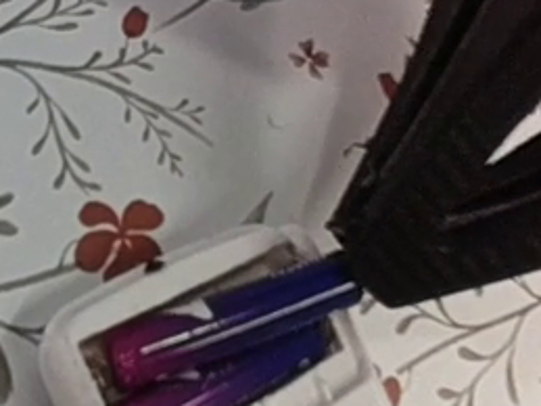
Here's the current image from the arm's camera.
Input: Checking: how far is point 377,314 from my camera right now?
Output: 6 inches
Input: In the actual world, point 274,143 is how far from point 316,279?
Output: 2 inches
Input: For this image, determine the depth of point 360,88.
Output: 7 inches
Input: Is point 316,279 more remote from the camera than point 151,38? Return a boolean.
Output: False
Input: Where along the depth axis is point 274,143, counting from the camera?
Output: 6 inches
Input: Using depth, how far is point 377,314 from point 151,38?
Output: 3 inches
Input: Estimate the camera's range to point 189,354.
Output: 4 inches
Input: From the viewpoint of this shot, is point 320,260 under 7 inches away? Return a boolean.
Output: True
